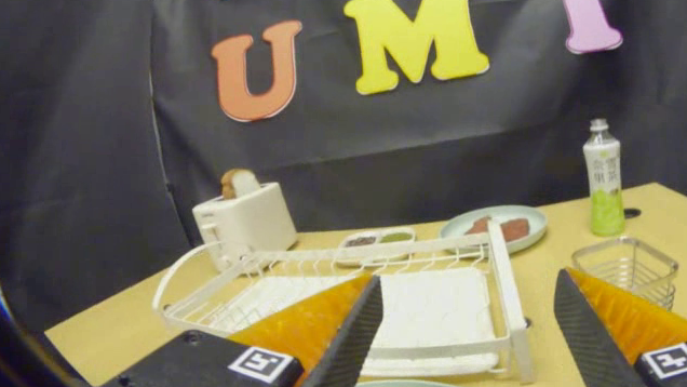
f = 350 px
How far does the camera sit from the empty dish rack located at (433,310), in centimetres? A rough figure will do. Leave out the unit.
39
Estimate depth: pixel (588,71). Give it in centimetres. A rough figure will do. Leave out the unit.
62
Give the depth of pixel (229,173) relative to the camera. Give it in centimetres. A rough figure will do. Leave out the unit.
70
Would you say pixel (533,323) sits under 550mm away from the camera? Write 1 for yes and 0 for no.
1
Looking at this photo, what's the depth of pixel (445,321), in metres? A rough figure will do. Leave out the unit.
0.36
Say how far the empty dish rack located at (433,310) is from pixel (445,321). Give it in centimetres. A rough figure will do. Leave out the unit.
3
